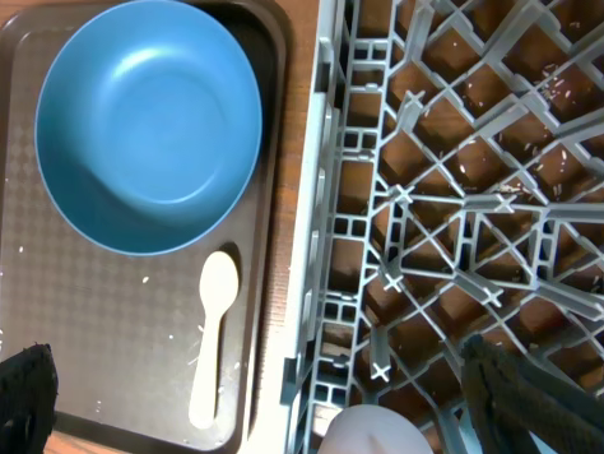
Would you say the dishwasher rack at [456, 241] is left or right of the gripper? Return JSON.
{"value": "right"}
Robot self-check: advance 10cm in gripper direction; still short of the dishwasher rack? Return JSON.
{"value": true}
